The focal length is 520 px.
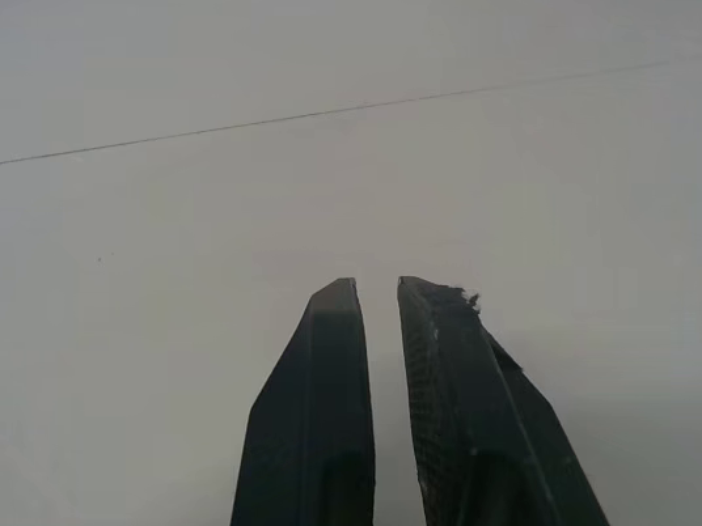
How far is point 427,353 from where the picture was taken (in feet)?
0.25

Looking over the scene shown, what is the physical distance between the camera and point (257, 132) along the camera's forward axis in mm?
215

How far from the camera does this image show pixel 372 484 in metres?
0.06

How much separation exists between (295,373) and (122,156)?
0.593 ft

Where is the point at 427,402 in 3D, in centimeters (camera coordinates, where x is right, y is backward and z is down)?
(1.1, -7.6, 2.0)

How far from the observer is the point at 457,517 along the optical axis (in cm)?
6.4

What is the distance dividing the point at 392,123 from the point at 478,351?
0.16 meters

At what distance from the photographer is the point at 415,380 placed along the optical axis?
8.3 centimetres

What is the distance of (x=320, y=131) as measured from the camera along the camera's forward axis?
211 millimetres

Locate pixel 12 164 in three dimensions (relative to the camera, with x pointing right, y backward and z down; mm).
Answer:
(-148, -219, -43)

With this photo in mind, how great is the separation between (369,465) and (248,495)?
1.4cm

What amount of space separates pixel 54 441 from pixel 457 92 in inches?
7.57

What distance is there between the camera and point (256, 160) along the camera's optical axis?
0.666 ft

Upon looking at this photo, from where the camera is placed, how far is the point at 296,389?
0.218 ft

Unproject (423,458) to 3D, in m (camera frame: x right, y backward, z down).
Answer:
(0.011, -0.079, 0.029)

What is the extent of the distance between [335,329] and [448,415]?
1.9 centimetres

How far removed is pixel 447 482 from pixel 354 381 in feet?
0.06

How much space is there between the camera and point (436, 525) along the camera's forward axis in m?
0.07
